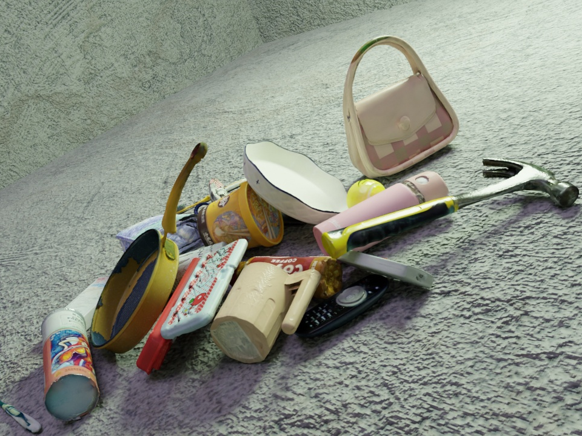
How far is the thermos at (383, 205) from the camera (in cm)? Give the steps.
Edge pixels: (316, 241), (442, 179)
Real size across the view ≈ 20.5 cm
Apparent size = √((442 - 316)² + (241 - 179)²) = 140 px
Focal length ≈ 560 px
Depth = focal length × real size / apparent size = 560 × 20.5 / 140 = 82.0 cm
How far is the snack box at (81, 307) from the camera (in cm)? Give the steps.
Edge pixels: (68, 309), (107, 276)
Real size across the view ≈ 9.2 cm
Apparent size = √((107 - 68)² + (309 - 276)²) = 51 px
Depth = focal length × real size / apparent size = 560 × 9.2 / 51 = 101.0 cm
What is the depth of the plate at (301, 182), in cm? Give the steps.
Edge pixels: (245, 145), (343, 211)
Real size across the view ≈ 19.9 cm
Apparent size = √((343 - 245)² + (211 - 145)²) = 118 px
Depth = focal length × real size / apparent size = 560 × 19.9 / 118 = 94.4 cm
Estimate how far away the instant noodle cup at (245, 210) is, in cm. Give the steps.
Edge pixels: (196, 215), (282, 215)
Real size across the view ≈ 14.9 cm
Apparent size = 282 - 196 = 86 px
Depth = focal length × real size / apparent size = 560 × 14.9 / 86 = 97.0 cm
